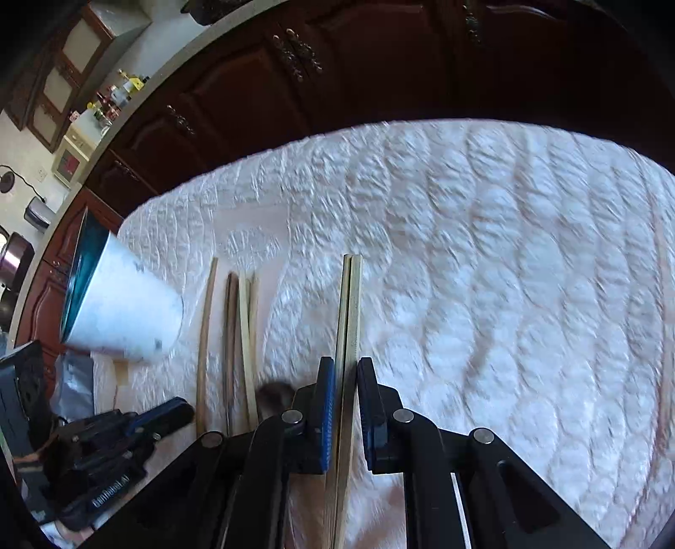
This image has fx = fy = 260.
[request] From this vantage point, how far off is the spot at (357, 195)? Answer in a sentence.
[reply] The camera is 16.3 cm from the spot at (357, 195).
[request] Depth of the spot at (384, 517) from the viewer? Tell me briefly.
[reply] Depth: 10.2 cm.
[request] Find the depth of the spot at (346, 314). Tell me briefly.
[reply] Somewhere near 13.6 cm.
